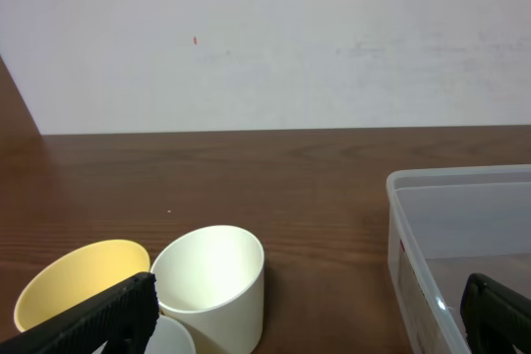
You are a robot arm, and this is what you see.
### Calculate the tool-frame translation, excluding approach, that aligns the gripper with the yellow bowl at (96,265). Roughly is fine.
16 cm left, then 9 cm down

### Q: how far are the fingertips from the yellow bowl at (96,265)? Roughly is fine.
21 cm

